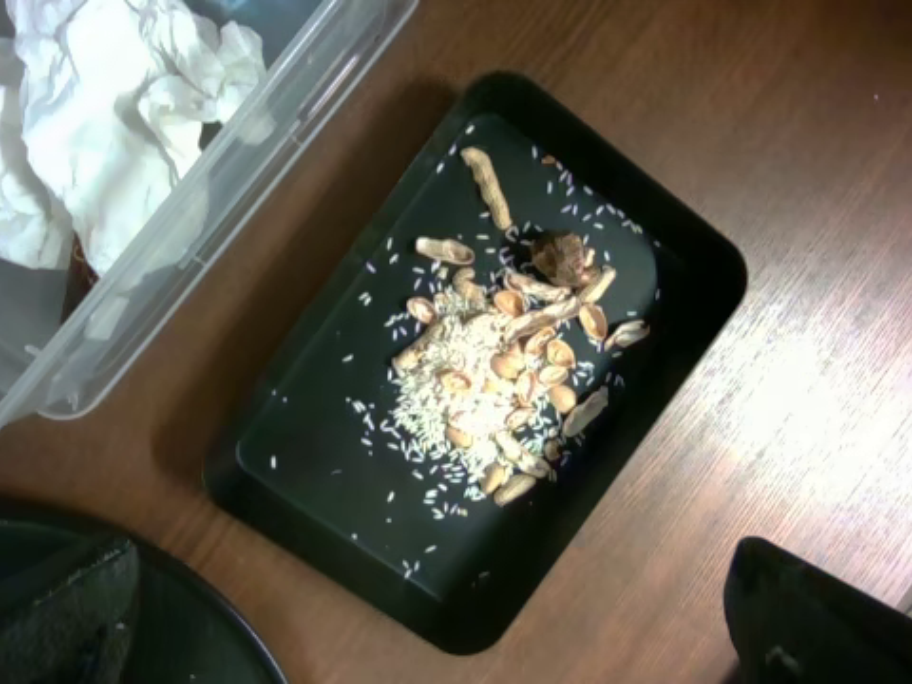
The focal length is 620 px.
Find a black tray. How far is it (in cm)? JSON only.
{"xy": [295, 475], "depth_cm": 35.6}
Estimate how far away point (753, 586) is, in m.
0.087
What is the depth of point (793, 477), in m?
0.385
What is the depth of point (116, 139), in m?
0.296
